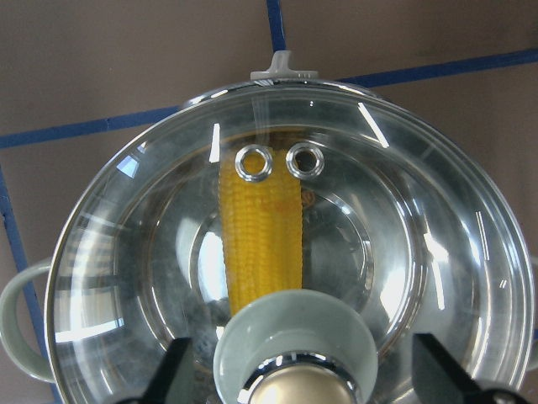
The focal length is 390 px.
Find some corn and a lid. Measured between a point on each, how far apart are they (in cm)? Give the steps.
Corn: at (261, 212), depth ≈ 22.3 cm
Lid: at (277, 184), depth ≈ 21.8 cm
Gap in the image plane ≈ 1.8 cm
Depth gap = 22.3 - 21.8 = 0.5 cm
Straight-line distance = √(gap in the image plane² + depth gap²) = √(1.8² + 0.5²) = 1.9 cm
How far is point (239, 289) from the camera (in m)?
0.234
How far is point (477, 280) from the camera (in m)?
0.206
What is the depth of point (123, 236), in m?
0.207
